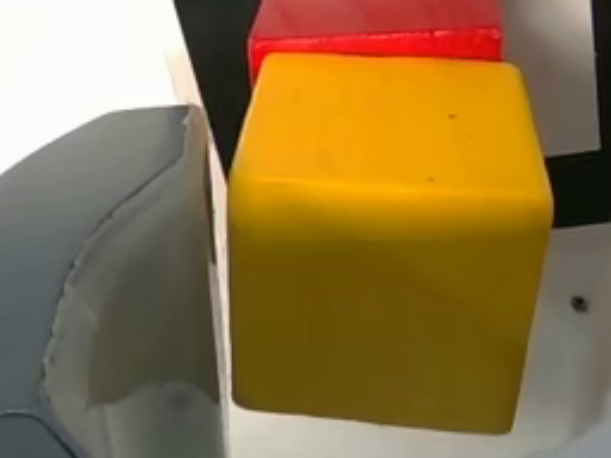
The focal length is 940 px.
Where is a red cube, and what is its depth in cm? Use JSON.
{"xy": [411, 3], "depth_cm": 15.5}
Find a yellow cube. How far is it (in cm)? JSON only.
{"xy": [390, 199], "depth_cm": 11.2}
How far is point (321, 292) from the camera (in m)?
0.12
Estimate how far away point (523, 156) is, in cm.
11.6
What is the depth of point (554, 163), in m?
0.19
